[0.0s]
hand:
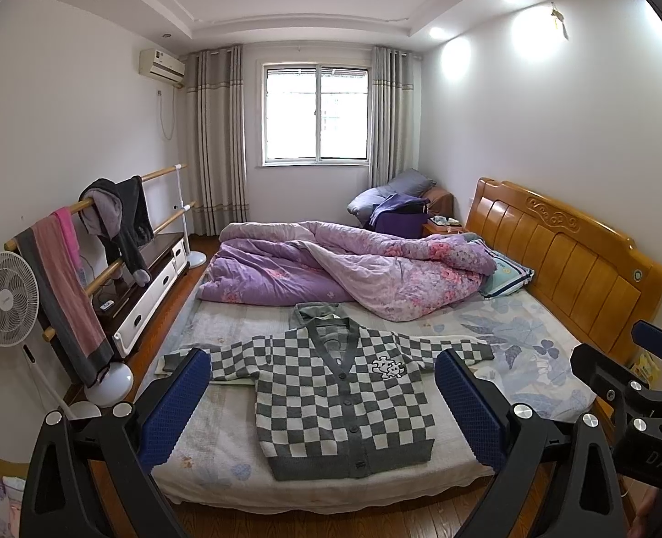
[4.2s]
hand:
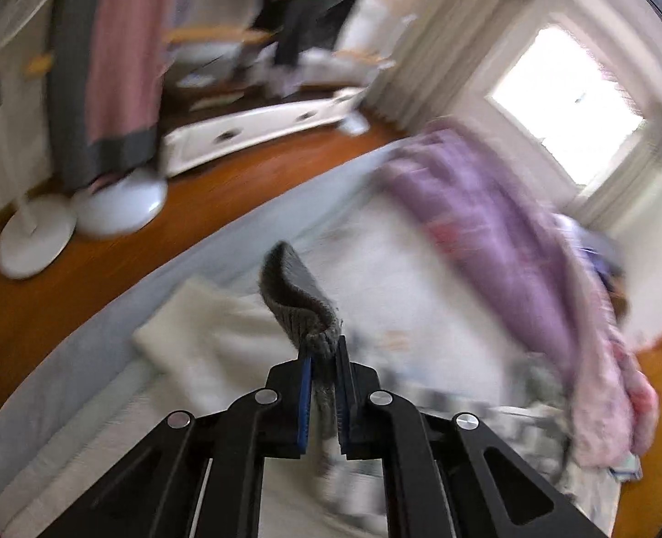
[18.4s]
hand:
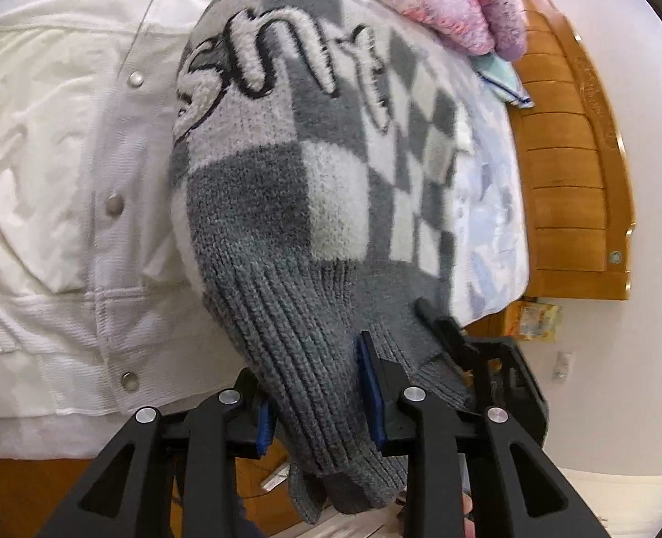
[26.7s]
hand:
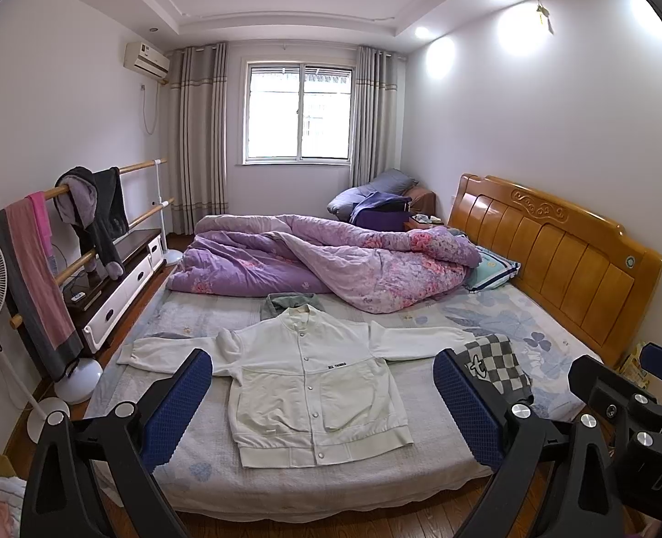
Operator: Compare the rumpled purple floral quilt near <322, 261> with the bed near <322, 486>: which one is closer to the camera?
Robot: bed
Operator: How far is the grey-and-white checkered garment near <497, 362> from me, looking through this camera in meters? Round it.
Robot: 0.8
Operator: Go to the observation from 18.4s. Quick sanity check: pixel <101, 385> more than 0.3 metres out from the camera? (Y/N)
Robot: N
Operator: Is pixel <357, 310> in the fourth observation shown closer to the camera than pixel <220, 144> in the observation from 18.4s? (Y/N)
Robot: N
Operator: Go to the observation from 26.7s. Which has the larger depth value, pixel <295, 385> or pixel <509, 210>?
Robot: pixel <509, 210>
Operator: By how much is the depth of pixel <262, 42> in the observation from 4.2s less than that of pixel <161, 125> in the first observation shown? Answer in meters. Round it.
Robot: 1.5
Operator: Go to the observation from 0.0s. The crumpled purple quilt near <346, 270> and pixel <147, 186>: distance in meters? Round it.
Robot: 2.1
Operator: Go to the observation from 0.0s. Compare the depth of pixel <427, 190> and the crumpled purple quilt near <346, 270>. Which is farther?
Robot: pixel <427, 190>
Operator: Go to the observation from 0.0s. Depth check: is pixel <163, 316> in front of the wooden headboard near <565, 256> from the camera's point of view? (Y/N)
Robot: N
